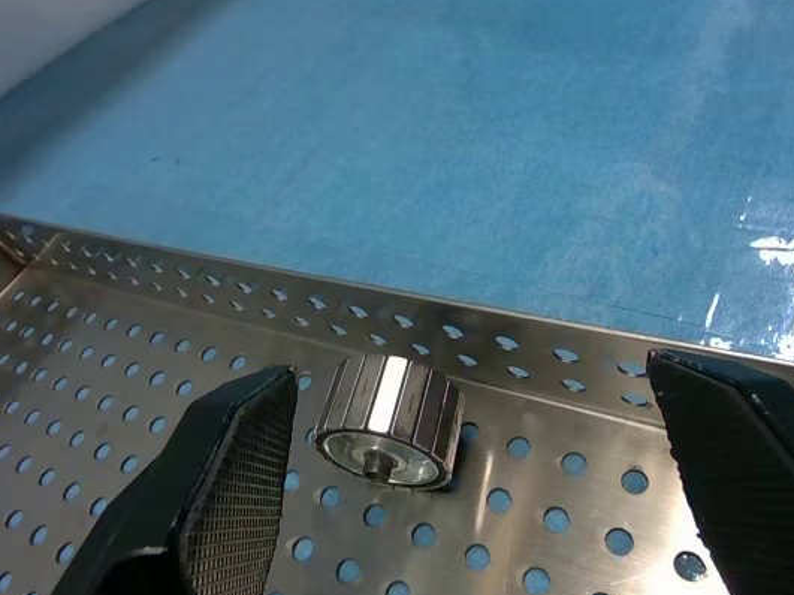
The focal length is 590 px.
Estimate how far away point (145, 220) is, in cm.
31.1
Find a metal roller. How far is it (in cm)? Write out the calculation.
Position in the image: (391, 420)
Edges: (325, 409), (457, 431)
Size in the image = √((457 − 325)² + (431 − 409)²) = 134 px
Physical size ≈ 3.9 cm
Distance = focal length × physical size ÷ size in the image = 590 × 3.9 ÷ 134 = 17.2 cm
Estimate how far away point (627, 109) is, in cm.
26.0
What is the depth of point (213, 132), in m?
0.343
